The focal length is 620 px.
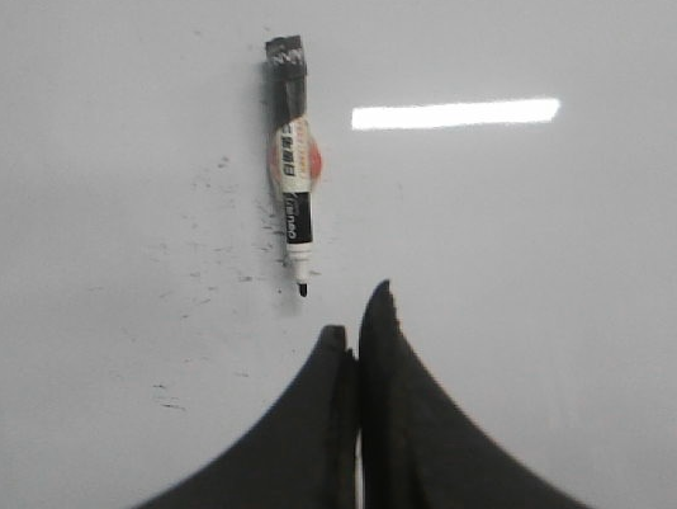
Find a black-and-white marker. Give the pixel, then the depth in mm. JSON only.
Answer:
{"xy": [294, 161], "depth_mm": 329}

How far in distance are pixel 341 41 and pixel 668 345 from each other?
0.269 meters

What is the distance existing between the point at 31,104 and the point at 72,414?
0.176 m

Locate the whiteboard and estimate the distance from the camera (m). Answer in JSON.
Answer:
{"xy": [590, 281], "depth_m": 0.372}

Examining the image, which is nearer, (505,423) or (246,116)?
(246,116)

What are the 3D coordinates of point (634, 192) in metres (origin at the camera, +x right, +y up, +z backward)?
(0.177, 0.037, -0.365)

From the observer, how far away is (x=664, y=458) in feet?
1.279

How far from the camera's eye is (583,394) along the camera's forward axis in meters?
0.382

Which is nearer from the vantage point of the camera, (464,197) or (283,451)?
(283,451)

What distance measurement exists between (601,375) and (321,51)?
10.07 inches

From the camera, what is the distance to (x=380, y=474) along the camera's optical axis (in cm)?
8.9

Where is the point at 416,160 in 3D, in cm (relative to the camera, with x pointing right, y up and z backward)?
(4.5, 5.4, -35.7)

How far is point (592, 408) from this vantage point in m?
0.383

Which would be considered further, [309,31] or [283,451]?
[309,31]

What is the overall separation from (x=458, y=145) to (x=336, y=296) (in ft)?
0.372

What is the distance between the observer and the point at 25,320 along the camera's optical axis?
0.364 m

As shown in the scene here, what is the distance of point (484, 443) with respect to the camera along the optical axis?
8.1 centimetres

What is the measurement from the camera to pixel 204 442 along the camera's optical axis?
1.239ft

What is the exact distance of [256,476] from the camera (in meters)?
0.070
